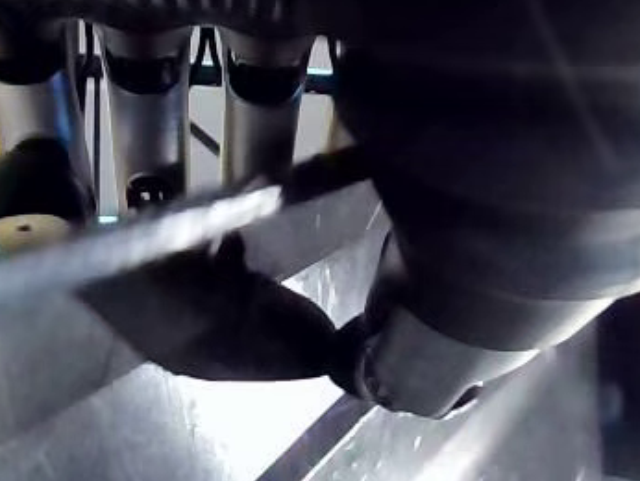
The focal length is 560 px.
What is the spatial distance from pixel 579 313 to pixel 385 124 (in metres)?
0.04

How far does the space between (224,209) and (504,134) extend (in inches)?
2.19

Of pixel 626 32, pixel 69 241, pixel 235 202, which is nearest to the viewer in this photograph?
pixel 626 32

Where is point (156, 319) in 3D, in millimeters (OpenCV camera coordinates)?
(-28, 14, 94)

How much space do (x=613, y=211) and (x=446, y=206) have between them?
19mm

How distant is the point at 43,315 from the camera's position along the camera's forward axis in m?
0.08

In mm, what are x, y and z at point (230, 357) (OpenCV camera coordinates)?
(-18, 24, 109)

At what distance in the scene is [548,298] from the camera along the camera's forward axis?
0.237ft

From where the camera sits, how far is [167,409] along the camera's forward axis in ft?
0.38

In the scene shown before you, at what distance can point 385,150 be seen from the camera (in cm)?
6.9

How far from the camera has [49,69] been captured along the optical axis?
10.9cm

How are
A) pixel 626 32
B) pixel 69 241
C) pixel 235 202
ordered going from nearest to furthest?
pixel 626 32 → pixel 69 241 → pixel 235 202

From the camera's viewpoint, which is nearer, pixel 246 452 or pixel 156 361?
pixel 156 361

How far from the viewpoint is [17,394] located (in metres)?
0.08

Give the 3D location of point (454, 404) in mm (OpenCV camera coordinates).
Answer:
(26, 33, 112)

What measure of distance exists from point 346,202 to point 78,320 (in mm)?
58

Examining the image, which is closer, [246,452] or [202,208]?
[202,208]

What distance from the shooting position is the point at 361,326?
10.5 centimetres

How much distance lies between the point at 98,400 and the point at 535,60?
0.274 ft

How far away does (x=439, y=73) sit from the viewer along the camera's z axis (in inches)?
2.50

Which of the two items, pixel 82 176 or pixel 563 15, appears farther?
pixel 82 176

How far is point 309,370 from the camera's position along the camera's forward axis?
12.0 centimetres

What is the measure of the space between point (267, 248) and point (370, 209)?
2.6cm
